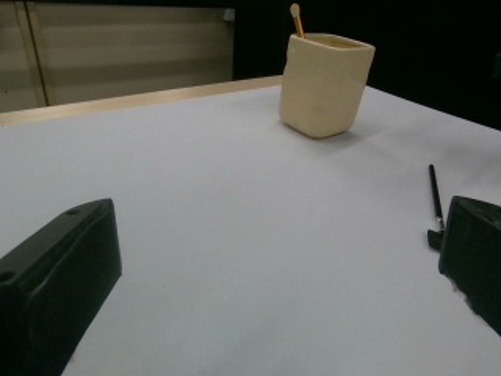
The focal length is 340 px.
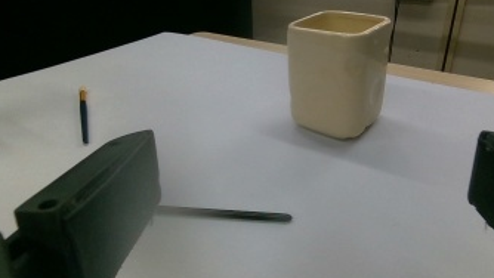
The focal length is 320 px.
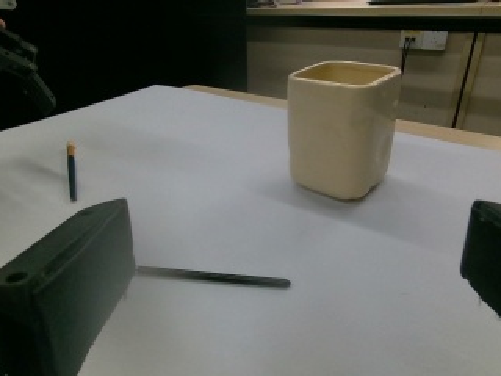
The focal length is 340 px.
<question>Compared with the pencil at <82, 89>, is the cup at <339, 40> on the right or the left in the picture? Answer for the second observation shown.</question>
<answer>right</answer>
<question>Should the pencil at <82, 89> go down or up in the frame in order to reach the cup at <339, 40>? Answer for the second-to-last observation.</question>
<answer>up</answer>
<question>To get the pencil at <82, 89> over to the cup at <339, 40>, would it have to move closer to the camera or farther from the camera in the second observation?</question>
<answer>closer</answer>
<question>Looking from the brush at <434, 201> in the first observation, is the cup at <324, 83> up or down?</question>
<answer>up</answer>
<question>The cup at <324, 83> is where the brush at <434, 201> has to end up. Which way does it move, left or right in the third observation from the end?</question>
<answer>left</answer>
